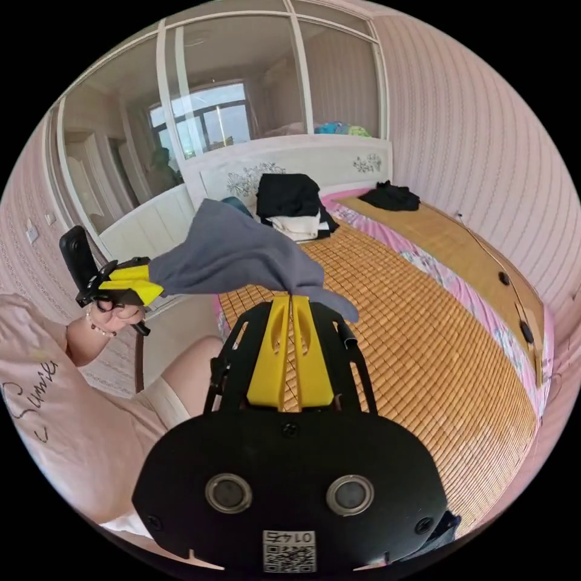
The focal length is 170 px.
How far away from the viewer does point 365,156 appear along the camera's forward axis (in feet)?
3.641

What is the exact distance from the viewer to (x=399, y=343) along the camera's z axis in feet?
1.547

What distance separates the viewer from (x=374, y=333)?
506mm

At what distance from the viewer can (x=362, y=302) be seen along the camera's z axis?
585 mm

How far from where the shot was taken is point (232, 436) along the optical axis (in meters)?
0.040

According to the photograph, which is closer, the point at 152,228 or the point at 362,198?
the point at 152,228

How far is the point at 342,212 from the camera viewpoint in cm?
106.5

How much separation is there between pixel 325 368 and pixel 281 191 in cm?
75.1

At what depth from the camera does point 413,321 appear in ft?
1.674

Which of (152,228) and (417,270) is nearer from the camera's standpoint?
(417,270)

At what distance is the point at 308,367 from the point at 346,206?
4.352 feet

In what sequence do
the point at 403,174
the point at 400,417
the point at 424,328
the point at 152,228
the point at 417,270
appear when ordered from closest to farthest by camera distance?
the point at 400,417 < the point at 424,328 < the point at 417,270 < the point at 152,228 < the point at 403,174

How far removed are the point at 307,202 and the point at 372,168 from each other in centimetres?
120.6

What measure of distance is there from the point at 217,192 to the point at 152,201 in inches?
18.24

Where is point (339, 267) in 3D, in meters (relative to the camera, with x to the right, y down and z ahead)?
(0.210, -0.124, 0.712)

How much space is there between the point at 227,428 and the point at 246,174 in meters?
1.239

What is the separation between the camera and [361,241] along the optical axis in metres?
0.825

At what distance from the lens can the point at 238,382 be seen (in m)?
0.063

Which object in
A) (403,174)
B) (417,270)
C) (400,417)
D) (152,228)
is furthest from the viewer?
(403,174)

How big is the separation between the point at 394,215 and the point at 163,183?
5.280 ft

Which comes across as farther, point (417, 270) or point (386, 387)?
point (417, 270)

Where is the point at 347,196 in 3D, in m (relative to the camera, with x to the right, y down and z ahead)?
(0.478, -0.843, 1.253)

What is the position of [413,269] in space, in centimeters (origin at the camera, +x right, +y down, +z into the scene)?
(57.5, -12.5, 66.9)
